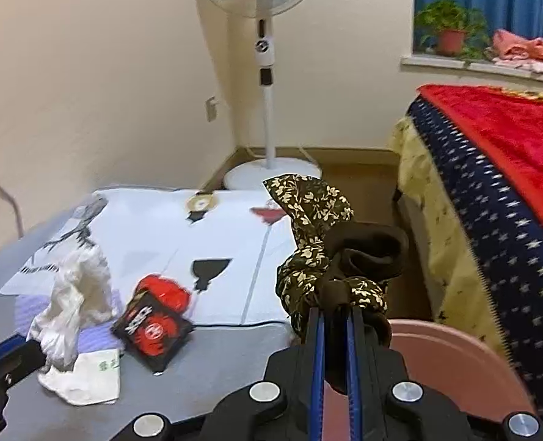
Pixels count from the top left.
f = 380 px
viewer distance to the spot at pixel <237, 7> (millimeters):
1192
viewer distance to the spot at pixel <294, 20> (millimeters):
1392
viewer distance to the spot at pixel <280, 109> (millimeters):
1597
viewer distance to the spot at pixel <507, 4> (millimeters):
1613
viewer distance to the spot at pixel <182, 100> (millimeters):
1163
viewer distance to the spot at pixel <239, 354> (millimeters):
363
